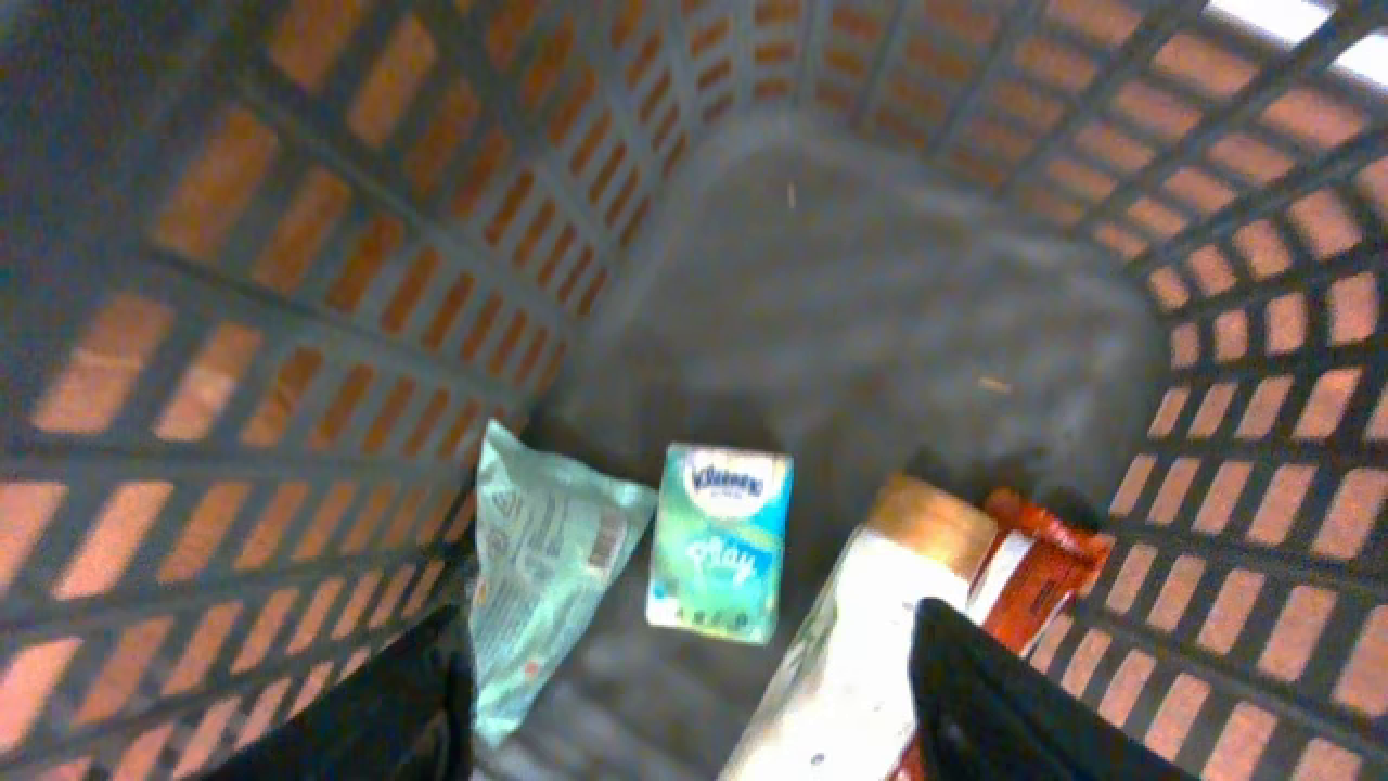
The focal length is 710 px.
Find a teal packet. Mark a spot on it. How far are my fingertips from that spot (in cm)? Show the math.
Where the fingertips would meet: at (689, 642), depth ≈ 9.5 cm
Teal packet: at (725, 487), depth ≈ 28.7 cm
Ahead = object depth − fingertip depth = 28.7 − 9.5 = 19.2 cm
Right of the fingertips ≈ 1.3 cm
Down from the fingertips ≈ 0.5 cm
Total distance = √(ahead² + right² + down²) = √(19.2² + 1.3² + 0.5²) = 19.3 cm
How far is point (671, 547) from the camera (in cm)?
28.6
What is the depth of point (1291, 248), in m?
0.232
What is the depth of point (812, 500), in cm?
31.3
